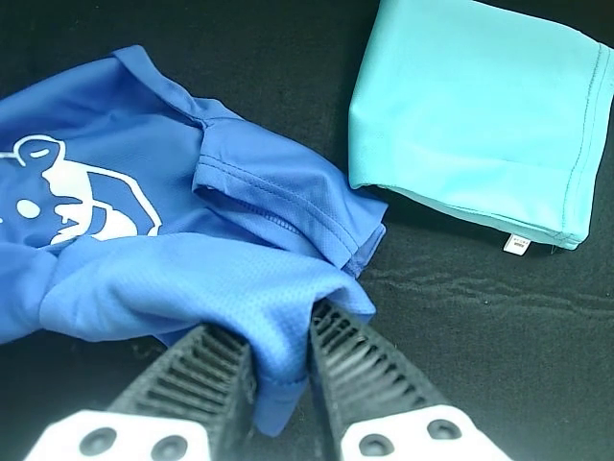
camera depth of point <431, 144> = 274mm
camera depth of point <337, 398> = 86mm
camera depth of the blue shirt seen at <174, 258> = 123mm
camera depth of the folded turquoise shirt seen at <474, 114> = 284mm
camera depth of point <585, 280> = 304mm
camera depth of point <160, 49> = 289mm
